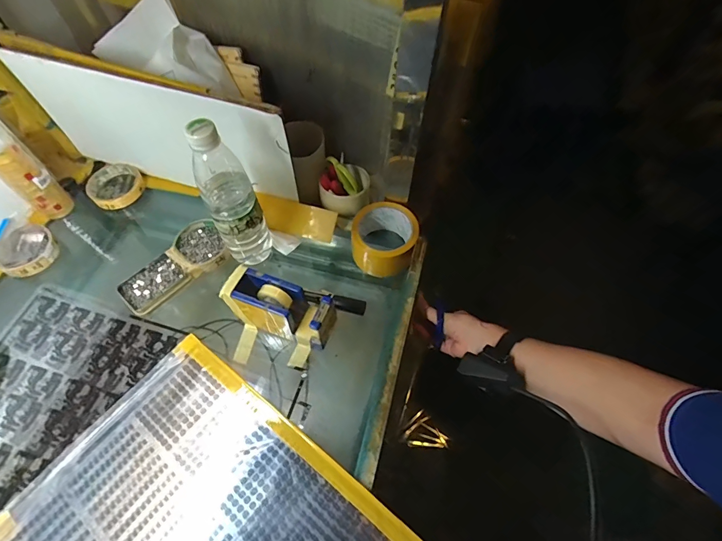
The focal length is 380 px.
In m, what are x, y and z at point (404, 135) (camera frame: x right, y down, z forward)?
(0.055, -0.169, 0.473)

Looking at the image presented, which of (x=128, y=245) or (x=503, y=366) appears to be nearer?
(x=503, y=366)

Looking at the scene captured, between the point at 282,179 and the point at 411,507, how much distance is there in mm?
1113

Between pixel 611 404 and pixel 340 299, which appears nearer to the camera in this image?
pixel 611 404

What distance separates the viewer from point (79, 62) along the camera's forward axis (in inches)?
19.75

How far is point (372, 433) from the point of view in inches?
18.29

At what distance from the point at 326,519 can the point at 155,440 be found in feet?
0.73

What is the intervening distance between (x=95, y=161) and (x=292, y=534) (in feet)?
2.28

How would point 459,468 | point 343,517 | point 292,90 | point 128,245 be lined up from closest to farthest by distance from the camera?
point 343,517, point 292,90, point 128,245, point 459,468

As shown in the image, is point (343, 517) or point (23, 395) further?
point (23, 395)

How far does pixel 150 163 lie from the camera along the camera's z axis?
27.59 inches

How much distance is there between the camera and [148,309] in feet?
1.74

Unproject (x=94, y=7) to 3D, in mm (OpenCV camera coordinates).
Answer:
(-441, -434, 626)

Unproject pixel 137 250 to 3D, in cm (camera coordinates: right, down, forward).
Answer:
(-52.6, -4.8, 89.1)

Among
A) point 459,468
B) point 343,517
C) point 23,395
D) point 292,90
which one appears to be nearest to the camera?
point 343,517

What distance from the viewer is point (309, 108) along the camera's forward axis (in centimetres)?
62.6

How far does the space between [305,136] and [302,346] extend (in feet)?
1.18

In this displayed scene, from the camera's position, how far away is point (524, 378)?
0.45 m

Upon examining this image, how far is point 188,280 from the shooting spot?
562 millimetres

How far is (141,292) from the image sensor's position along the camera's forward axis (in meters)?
0.55

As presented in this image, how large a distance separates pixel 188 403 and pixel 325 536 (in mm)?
225

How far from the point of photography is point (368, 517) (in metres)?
0.41

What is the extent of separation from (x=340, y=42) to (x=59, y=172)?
1.841ft
